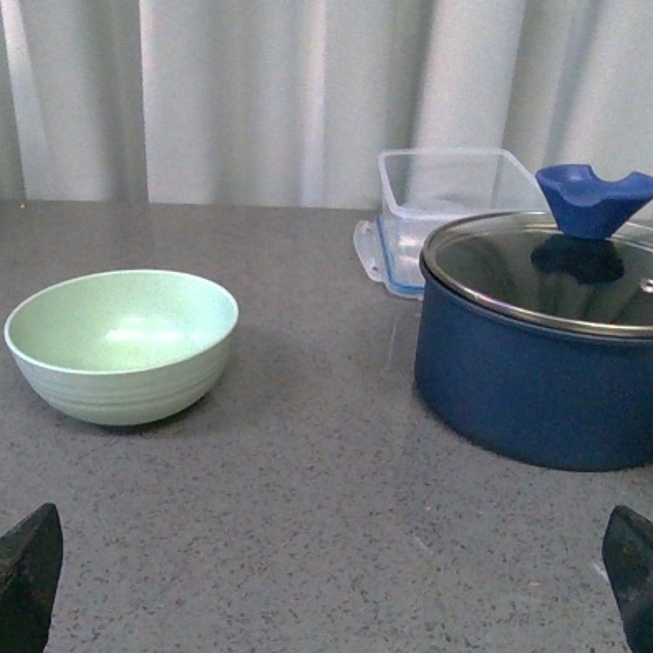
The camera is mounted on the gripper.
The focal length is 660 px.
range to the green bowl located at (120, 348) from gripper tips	0.36 metres
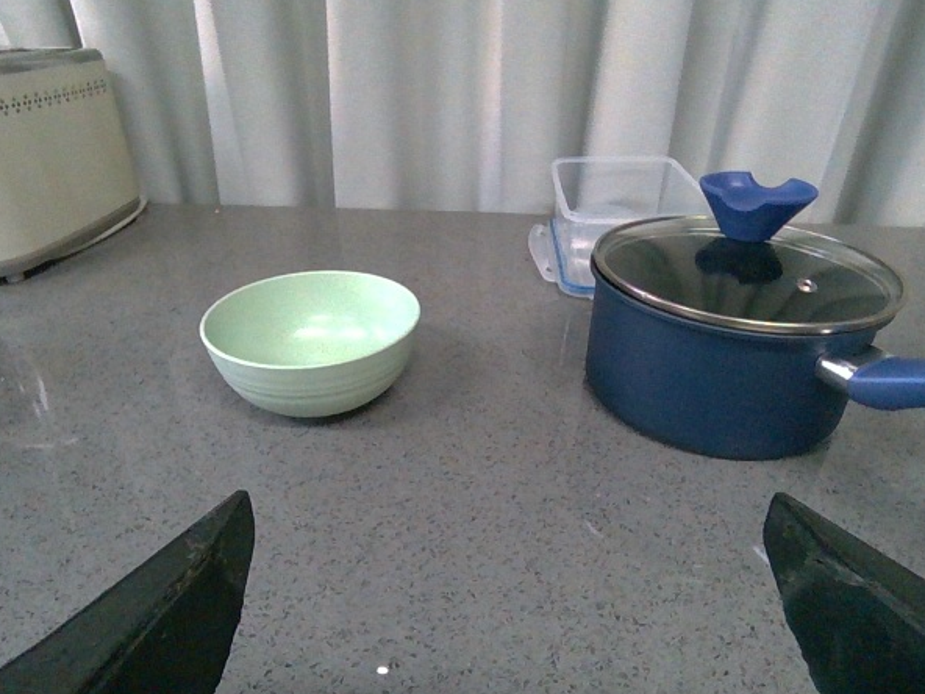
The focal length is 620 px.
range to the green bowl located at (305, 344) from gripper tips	0.36 metres
